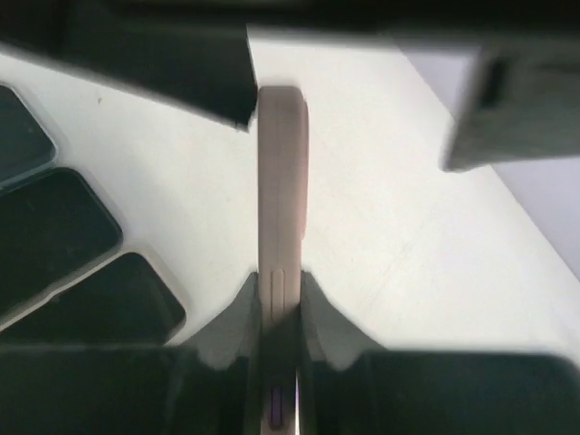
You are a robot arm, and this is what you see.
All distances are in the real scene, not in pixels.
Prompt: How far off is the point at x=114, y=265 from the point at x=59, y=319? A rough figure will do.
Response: 2 inches

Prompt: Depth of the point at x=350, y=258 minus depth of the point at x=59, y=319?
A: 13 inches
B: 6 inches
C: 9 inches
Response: B

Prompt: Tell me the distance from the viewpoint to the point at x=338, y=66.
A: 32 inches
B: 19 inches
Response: B

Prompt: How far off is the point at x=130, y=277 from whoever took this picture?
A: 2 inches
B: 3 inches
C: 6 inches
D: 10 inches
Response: D

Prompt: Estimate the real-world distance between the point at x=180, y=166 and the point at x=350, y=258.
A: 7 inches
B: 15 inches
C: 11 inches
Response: A

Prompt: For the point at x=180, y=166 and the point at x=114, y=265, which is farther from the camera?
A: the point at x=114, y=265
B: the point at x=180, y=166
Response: B

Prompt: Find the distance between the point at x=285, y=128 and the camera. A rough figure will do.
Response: 4 inches

